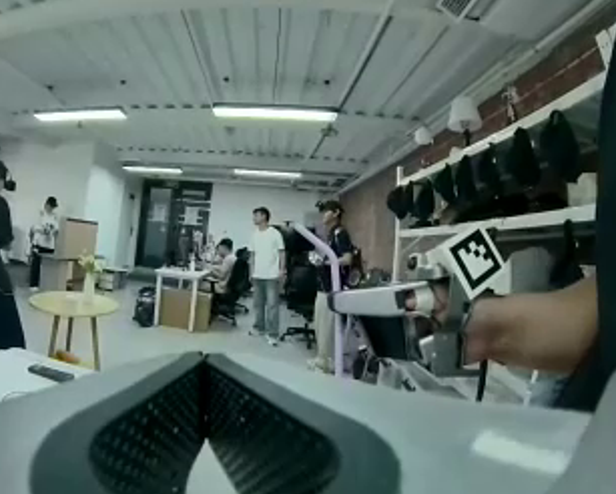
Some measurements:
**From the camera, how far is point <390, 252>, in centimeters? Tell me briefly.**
In camera coordinates, point <390, 252> has a depth of 419.5 centimeters.

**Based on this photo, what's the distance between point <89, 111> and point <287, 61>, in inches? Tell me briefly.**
Point <287, 61> lies at a distance from point <89, 111> of about 81.9 inches.

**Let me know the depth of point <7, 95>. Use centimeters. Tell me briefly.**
The camera is separated from point <7, 95> by 230.7 centimeters.

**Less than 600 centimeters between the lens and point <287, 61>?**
yes

